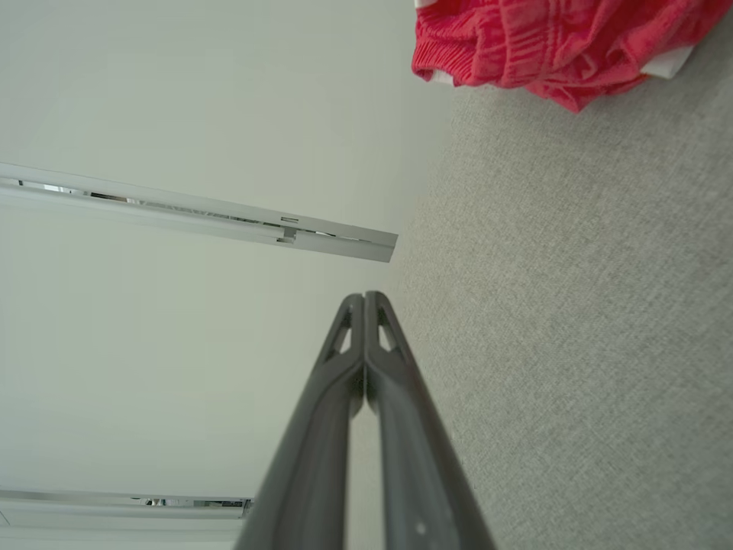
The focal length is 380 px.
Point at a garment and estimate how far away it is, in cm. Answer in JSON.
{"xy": [550, 46], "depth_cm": 12.6}
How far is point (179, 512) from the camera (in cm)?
130.9
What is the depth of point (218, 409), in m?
1.067
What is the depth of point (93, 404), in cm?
102.5
